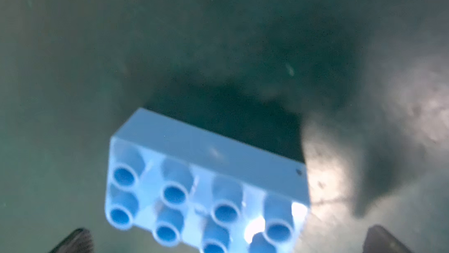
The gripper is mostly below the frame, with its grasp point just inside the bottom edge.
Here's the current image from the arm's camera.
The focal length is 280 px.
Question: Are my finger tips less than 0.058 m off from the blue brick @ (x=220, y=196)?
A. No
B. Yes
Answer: B

